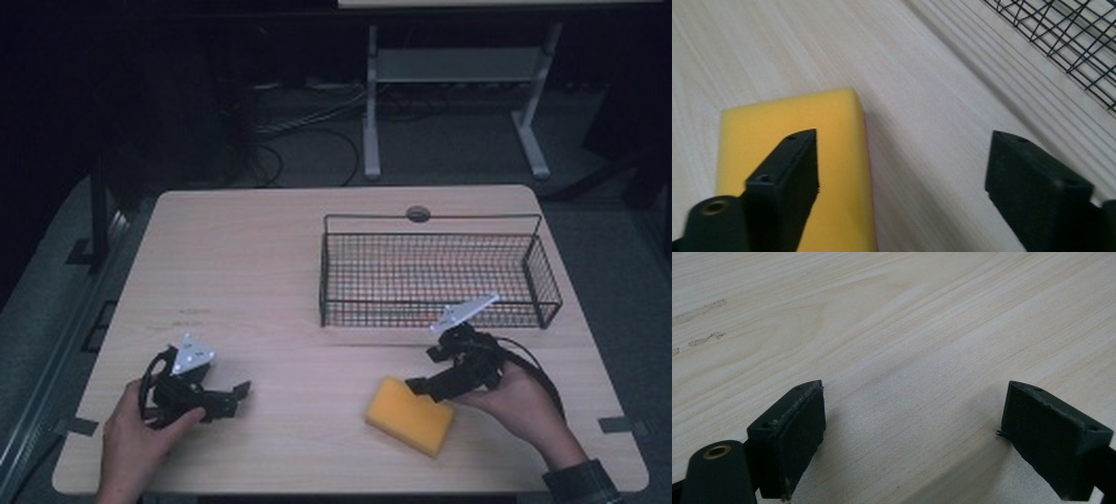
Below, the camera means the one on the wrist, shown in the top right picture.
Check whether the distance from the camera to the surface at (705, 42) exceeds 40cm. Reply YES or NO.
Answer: NO
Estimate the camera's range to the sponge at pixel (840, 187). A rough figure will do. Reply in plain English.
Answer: 12cm from the camera.
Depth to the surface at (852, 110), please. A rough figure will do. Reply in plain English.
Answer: 13cm.
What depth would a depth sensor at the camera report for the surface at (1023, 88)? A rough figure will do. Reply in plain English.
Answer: Looks like 16cm.
